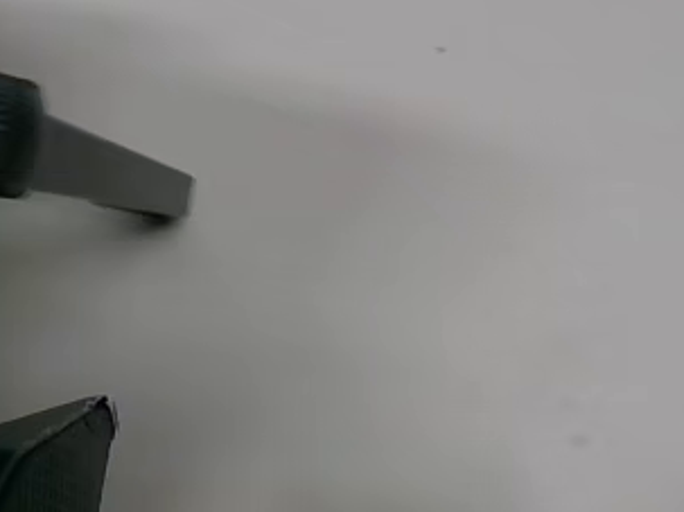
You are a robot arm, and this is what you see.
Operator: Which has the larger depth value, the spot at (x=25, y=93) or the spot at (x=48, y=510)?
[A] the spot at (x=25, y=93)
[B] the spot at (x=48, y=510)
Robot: [A]
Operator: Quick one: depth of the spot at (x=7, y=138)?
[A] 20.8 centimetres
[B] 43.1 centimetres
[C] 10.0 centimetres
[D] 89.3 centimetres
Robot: [C]
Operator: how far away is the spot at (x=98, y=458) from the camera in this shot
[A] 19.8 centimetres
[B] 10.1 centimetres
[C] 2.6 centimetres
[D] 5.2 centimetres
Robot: [B]
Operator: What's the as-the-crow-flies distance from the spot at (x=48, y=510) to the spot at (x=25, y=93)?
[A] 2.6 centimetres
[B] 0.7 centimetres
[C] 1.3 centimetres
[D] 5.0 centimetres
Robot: [D]
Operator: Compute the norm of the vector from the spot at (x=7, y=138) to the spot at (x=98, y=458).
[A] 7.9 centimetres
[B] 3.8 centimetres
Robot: [B]
